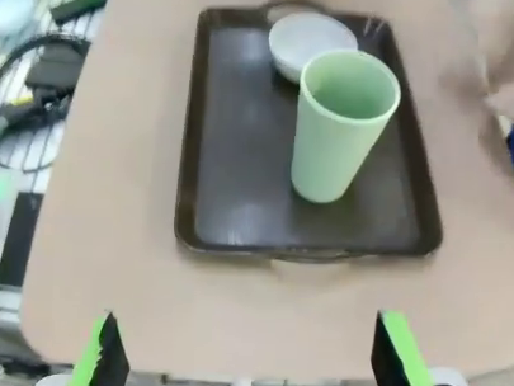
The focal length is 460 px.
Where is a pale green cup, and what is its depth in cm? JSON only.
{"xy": [349, 88], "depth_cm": 43.4}
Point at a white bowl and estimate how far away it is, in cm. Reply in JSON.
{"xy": [301, 36], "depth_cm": 60.2}
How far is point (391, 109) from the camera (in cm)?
37.5
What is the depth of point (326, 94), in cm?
44.5
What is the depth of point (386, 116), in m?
0.370
